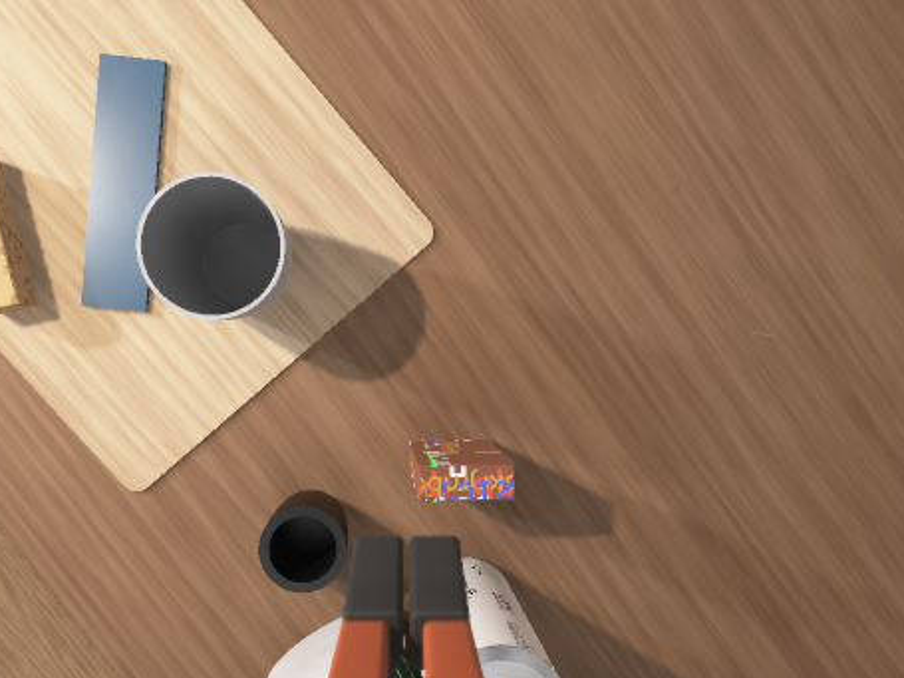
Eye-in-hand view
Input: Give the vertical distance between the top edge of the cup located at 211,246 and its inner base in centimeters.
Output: 8.5
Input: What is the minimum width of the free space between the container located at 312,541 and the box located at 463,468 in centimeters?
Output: 3.9
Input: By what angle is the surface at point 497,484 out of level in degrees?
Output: 0
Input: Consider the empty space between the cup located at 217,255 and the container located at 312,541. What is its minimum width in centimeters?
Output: 9.1
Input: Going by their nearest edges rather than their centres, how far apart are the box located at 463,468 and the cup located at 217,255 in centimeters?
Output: 9.6
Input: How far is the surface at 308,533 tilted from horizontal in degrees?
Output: 0
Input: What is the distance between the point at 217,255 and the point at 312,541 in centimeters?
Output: 15.7
